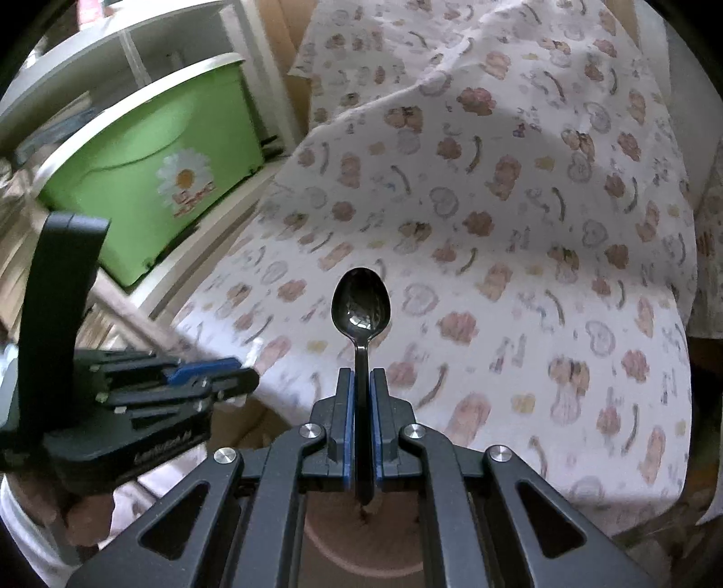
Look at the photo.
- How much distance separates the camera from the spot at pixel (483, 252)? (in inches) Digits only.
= 10.1
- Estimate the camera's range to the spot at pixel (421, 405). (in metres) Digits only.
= 0.180
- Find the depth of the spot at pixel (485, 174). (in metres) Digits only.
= 0.227
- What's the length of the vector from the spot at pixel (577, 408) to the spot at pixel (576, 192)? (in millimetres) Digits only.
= 189
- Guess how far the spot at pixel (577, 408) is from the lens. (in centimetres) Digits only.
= 14.2
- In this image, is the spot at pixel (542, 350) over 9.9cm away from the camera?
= yes
